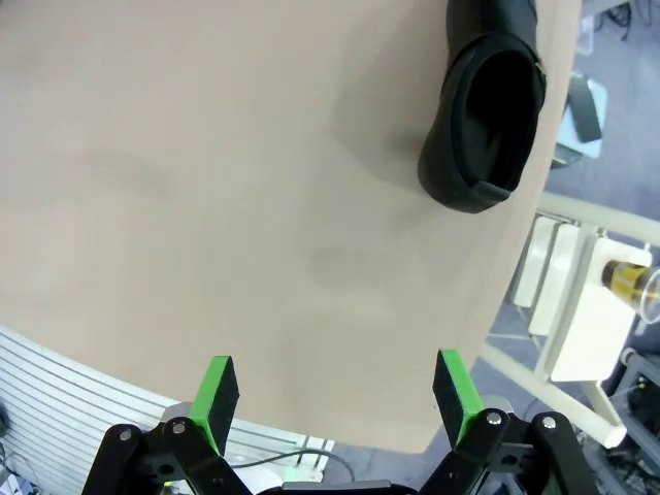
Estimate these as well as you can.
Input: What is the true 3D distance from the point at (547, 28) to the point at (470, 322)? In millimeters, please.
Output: 315 mm
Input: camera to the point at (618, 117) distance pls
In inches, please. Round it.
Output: 45 in
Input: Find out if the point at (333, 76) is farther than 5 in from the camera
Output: yep
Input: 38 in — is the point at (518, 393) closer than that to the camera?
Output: nope
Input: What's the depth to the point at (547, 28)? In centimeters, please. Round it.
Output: 28 cm
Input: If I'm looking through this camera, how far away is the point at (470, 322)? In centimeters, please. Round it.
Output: 36 cm
